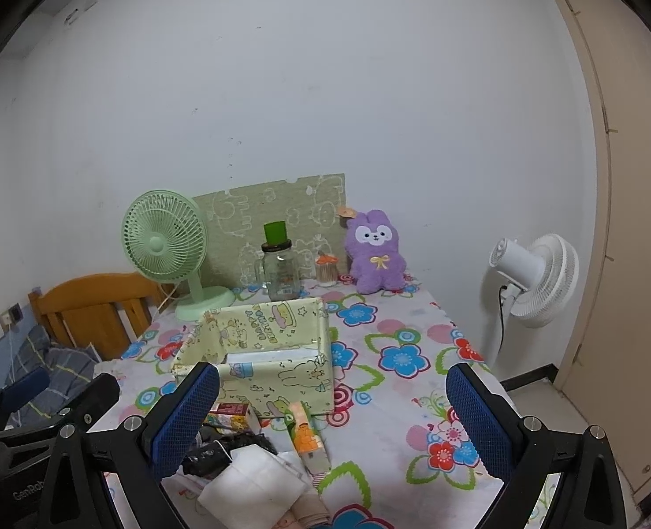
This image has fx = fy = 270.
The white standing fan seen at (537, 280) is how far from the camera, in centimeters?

57.9

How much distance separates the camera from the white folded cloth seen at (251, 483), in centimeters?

17.6

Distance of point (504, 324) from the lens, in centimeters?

66.9

